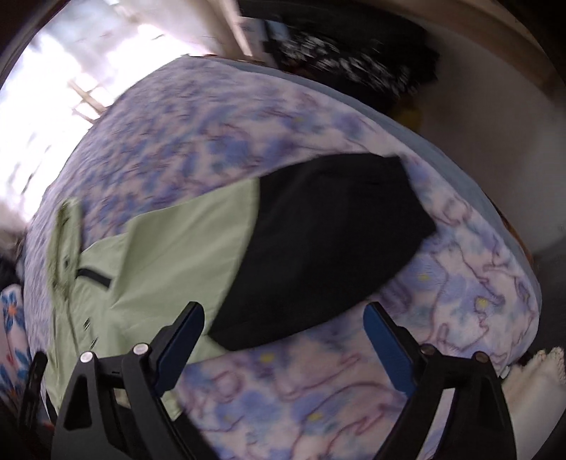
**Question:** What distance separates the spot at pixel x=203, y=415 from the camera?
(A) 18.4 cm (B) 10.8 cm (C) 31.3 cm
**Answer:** A

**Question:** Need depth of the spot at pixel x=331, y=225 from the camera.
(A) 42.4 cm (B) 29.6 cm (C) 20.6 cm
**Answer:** C

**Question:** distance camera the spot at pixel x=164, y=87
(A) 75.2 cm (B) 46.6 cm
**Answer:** B

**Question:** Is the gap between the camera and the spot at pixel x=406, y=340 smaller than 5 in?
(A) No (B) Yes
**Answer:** B

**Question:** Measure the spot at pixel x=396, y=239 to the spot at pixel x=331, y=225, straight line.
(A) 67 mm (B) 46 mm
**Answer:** A

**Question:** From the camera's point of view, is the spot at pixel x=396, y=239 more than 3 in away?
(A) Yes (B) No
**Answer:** A

